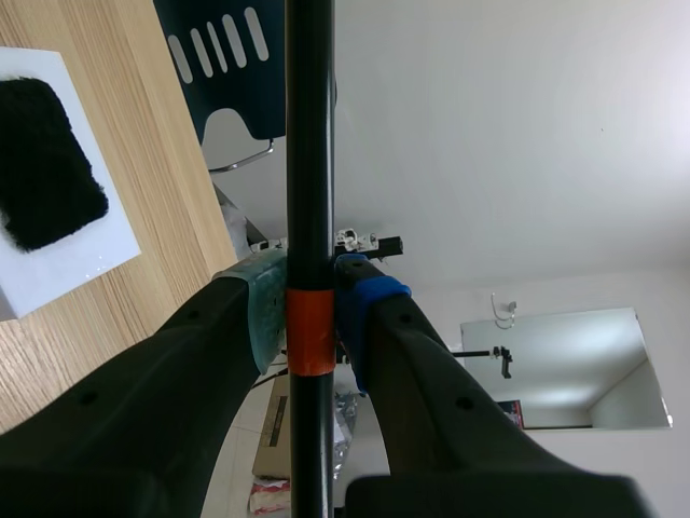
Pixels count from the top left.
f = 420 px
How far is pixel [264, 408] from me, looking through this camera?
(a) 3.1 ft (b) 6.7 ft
(b) 6.7 ft
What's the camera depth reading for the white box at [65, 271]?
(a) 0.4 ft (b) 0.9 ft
(b) 0.9 ft
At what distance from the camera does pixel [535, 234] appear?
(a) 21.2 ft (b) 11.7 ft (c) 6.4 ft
(c) 6.4 ft
